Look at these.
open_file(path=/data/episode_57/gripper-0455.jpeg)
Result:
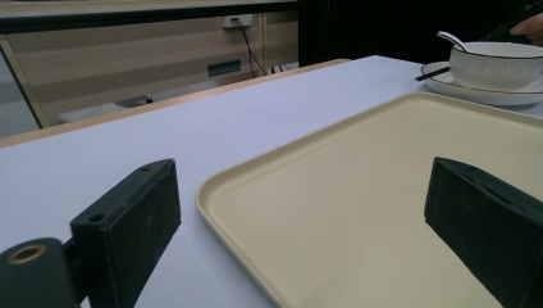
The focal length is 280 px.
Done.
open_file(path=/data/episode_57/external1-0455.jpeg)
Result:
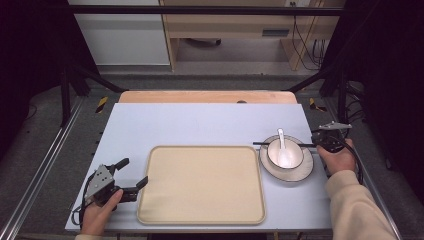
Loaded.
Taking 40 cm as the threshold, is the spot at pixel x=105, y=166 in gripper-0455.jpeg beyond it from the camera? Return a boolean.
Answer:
false
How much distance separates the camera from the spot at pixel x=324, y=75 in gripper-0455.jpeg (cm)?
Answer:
About 55.4 cm from the camera.
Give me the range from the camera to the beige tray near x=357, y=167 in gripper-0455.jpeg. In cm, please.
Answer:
That's 26.7 cm.
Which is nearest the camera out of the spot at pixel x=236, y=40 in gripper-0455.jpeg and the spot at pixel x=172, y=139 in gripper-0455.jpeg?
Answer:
The closer one is the spot at pixel x=172, y=139 in gripper-0455.jpeg.
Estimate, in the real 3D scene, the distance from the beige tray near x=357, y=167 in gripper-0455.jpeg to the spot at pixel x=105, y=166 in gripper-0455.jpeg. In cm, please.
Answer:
It comes to 25.4 cm.
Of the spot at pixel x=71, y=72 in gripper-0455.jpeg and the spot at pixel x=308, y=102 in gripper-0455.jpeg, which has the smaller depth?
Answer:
The spot at pixel x=308, y=102 in gripper-0455.jpeg is closer to the camera.
